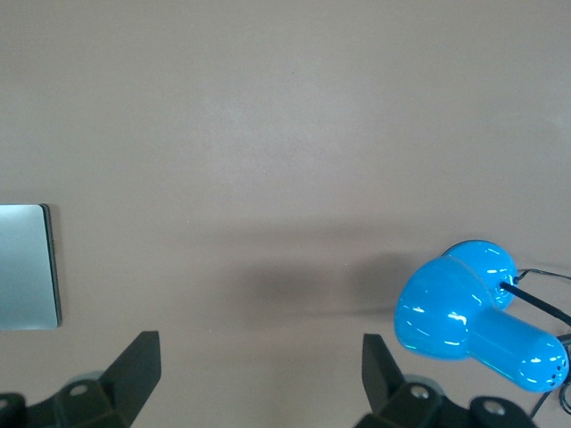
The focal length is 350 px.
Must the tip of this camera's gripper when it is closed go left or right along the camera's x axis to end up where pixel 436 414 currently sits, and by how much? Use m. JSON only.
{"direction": "right", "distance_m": 0.053}

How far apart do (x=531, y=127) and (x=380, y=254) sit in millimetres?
312

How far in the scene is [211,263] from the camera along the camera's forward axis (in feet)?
1.880

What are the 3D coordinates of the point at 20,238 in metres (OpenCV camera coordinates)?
(-0.435, 0.038, 0.557)

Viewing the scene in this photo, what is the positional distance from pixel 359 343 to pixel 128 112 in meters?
0.538

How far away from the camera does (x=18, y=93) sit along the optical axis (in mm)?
537

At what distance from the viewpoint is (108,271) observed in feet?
1.885

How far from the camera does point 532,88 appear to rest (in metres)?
0.536

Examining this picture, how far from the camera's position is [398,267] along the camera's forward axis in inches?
22.61

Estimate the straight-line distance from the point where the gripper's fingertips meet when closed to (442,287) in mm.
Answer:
252

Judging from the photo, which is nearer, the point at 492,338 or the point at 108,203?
the point at 492,338

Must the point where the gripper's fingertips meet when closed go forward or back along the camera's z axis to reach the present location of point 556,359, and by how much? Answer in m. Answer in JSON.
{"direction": "forward", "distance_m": 0.118}

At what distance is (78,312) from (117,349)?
0.300ft

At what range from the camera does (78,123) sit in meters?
0.543

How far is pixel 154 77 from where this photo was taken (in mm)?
534

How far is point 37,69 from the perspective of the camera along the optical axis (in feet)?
1.748

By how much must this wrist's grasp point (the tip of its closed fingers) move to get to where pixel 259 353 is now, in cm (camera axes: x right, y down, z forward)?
(-3.8, 17.9, 43.0)

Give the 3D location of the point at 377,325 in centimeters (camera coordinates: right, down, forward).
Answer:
(15.4, 18.9, 58.8)

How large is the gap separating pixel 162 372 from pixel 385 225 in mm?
459

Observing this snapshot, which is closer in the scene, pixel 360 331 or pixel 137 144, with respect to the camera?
pixel 137 144

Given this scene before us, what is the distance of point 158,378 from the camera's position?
0.497 feet

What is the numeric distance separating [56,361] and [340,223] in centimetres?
54.6

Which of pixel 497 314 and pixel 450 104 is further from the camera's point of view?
pixel 450 104

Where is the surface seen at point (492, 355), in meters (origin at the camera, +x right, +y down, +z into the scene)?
(0.185, 0.127, 0.309)

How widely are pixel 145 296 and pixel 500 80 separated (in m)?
0.671
